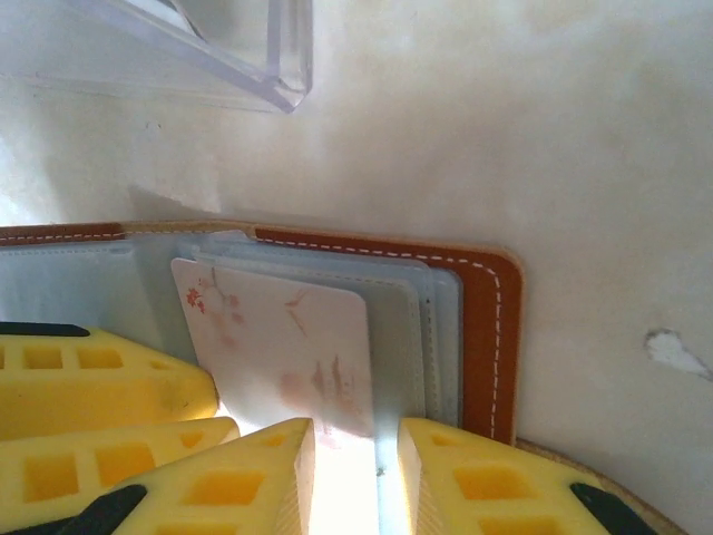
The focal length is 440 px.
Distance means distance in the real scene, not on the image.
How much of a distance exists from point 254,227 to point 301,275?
0.065 feet

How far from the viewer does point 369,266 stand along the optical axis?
84 mm

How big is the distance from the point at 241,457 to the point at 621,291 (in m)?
0.067

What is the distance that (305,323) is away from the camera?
0.306ft

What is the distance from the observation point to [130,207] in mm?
124

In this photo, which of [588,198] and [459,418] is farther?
[459,418]

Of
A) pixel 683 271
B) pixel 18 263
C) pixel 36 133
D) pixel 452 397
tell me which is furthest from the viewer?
pixel 36 133

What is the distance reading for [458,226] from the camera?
78 millimetres

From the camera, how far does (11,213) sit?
16.4 cm

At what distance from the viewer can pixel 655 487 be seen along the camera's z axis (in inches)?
3.06

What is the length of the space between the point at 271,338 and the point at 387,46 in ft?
0.211

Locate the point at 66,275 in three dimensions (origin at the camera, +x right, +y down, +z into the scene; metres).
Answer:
(-0.075, 0.001, 0.113)

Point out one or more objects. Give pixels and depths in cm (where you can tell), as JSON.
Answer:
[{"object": "card", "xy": [290, 336], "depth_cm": 9.7}, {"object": "clear plastic tray", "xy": [223, 56]}]

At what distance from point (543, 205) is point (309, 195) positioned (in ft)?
0.149

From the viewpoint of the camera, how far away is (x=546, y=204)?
0.226 feet

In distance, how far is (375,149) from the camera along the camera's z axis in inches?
3.14

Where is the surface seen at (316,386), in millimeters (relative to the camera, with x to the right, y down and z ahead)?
(-9, 26, 99)
